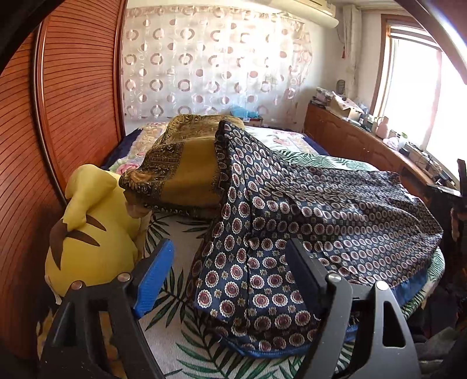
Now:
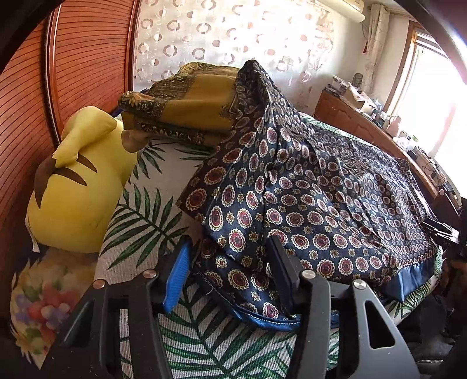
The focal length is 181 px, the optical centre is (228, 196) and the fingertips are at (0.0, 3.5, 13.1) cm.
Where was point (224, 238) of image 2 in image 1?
[215, 310]
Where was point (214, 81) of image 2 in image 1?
[200, 146]
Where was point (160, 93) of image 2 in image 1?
[155, 165]
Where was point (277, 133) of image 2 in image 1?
[249, 204]
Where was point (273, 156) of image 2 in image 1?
[249, 227]
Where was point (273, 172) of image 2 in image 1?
[253, 240]
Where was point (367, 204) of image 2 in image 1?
[348, 241]
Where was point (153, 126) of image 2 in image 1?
[155, 205]
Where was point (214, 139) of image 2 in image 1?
[209, 212]
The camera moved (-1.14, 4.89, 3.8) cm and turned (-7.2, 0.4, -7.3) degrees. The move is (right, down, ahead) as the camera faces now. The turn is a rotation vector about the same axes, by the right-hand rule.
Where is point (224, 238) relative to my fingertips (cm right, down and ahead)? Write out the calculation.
Same point in image 1: (215, 310)
Lens distortion: too large to triangulate
Depth by eye ≈ 11.0 cm
Right of the camera = (x − centre x) × depth ÷ focal length = (224 − 228) × 11.0 ÷ 181 = -0.2 cm
Down from the camera = (y − centre y) × depth ÷ focal length = (238 − 196) × 11.0 ÷ 181 = 2.6 cm
From the fingertips = (right, down, depth) − fingertips = (-0.2, 2.6, 11.0) − (0.0, 3.5, 13.1) = (-0.2, -0.9, -2.1) cm
Between the fingers? maybe
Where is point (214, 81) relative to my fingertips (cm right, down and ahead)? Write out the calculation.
Same point in image 1: (200, 146)
Lens distortion: too large to triangulate
Depth by eye ≈ 21.0 cm
Right of the camera ≈ -2.0 cm
Down from the camera ≈ -15.7 cm
From the fingertips = (right, down, depth) − fingertips = (-2.0, -15.7, 21.0) − (0.0, 3.5, 13.1) = (-2.0, -19.2, 7.9) cm
Between the fingers? no
